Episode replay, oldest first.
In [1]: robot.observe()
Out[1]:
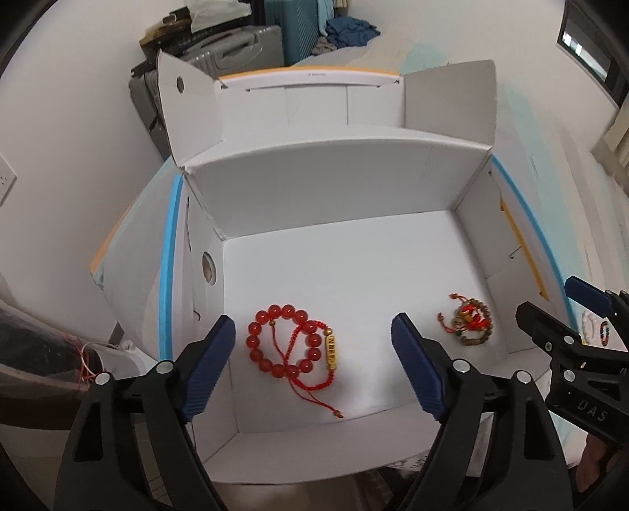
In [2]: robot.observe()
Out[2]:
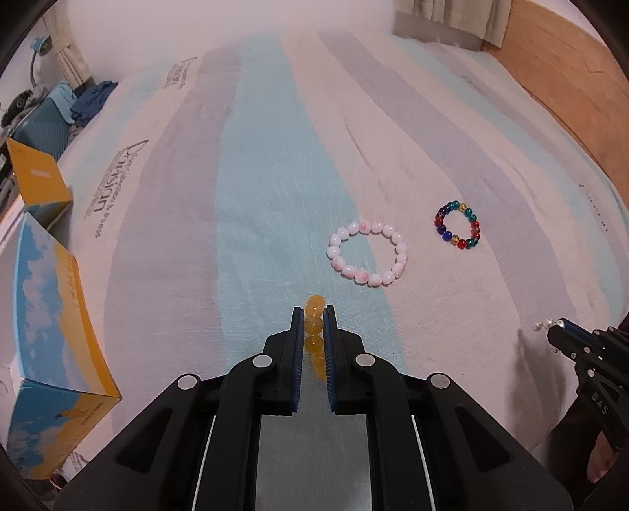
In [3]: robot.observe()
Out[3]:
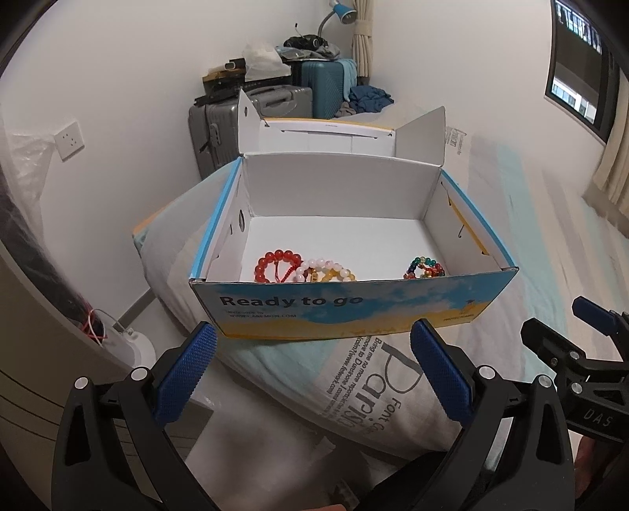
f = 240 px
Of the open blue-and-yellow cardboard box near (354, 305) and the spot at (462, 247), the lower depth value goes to the open blue-and-yellow cardboard box near (354, 305).
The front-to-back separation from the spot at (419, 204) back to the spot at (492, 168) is 31.2 cm.
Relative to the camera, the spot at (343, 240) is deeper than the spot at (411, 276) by 5.3 cm.
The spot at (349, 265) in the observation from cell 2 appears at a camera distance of 20.7 cm.
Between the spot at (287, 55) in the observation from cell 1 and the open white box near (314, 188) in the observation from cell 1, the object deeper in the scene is the spot at (287, 55) in the observation from cell 1.
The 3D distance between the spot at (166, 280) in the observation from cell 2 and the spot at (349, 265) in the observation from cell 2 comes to 18.0 cm.
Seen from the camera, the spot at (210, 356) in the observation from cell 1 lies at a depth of 8.3 cm.
